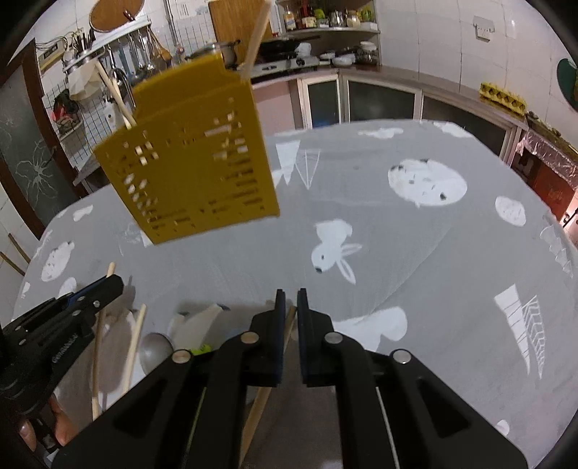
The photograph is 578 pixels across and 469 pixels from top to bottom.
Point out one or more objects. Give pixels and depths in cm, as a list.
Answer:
- grey spoon [155,350]: 12.9 cm
- wooden stick [263,400]: 11.1 cm
- chopstick [133,354]: 13.6 cm
- table [415,252]: 16.8 cm

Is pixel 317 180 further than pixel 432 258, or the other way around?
pixel 317 180

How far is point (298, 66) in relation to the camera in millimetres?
991

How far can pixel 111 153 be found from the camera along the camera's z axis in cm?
13.7

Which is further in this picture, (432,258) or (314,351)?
(432,258)

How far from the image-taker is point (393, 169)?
247 millimetres

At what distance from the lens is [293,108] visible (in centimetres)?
114.9

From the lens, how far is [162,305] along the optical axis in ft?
0.550

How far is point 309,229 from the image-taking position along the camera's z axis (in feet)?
0.662

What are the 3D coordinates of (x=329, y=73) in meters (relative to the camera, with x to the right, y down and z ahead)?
(0.238, -0.984, 1.062)

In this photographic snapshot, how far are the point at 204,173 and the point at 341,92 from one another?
1.379 meters

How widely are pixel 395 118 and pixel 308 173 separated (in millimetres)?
1133

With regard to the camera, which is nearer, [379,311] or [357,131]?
[379,311]

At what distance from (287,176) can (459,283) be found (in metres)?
0.219

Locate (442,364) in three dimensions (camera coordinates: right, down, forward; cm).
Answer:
(10.2, 8.6, 10.4)

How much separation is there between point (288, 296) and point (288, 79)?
46.27 inches

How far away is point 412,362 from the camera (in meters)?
0.061

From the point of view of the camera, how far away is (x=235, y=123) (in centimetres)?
15.2
